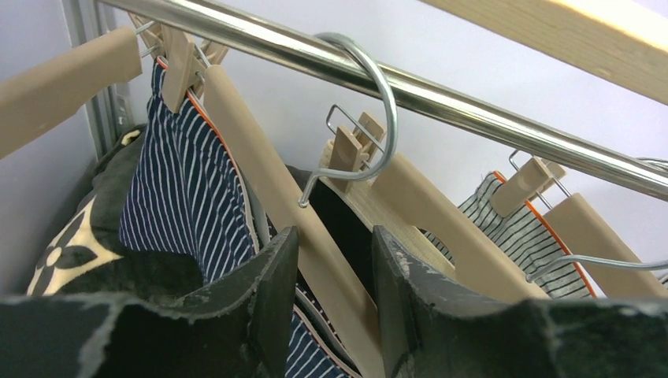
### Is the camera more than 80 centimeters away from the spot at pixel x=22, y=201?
no

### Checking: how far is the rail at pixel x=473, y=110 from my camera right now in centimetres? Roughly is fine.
approx. 10 centimeters

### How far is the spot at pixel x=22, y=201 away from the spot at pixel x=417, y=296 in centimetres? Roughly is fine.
approx. 53 centimeters

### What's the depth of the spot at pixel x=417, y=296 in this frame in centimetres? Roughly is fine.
approx. 8 centimeters

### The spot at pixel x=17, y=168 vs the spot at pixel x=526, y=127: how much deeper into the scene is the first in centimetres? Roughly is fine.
approx. 29 centimeters

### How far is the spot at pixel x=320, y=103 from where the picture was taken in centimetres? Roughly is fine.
approx. 54 centimeters

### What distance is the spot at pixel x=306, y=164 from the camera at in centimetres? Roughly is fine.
approx. 63 centimeters

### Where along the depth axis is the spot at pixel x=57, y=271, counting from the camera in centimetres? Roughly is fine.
approx. 41 centimeters

